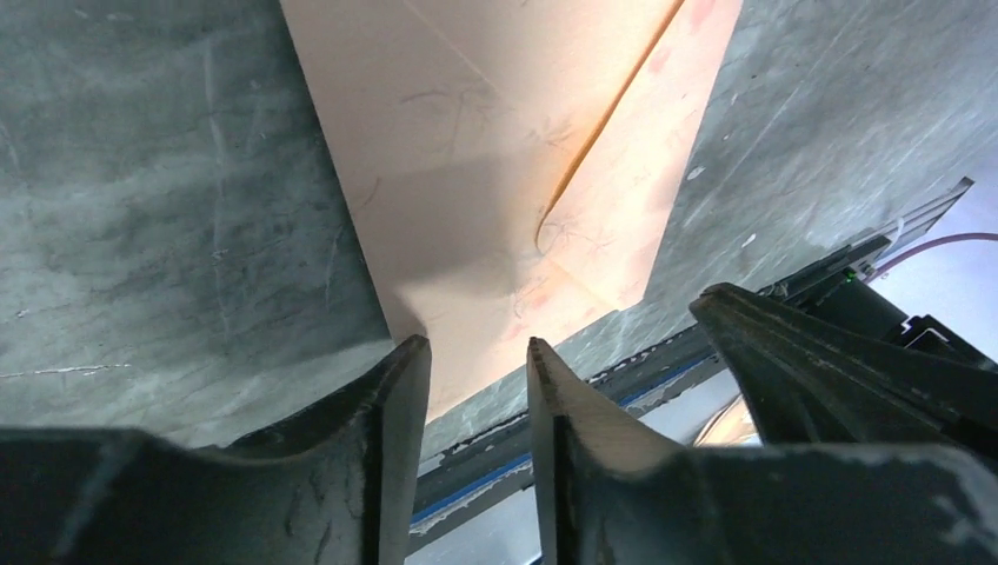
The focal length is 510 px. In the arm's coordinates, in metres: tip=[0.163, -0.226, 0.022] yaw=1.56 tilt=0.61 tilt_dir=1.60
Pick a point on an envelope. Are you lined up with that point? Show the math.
Envelope: pixel (511, 108)
Where the gripper would land if lowered vertically: (451, 312)
Error right in the image ~ 0.018 m
Error up in the image ~ 0.065 m
Image right, in the arm's axes = (cos(yaw), sin(yaw)) = (cos(1.56), sin(1.56)) = (0.011, 1.000)
Image up, in the arm's axes = (-sin(yaw), cos(yaw)) = (-1.000, 0.011)
Move = error right * image right + error up * image up = 0.018 * (0.011, 1.000) + 0.065 * (-1.000, 0.011) = (-0.065, 0.019) m
Goal = tip + move = (0.163, -0.226) + (-0.065, 0.019) = (0.098, -0.207) m
Distance to move = sqrt((-0.065)**2 + 0.019**2) = 0.068 m
Lined up (within 0.02 m)? 0.068 >= 0.02, so no
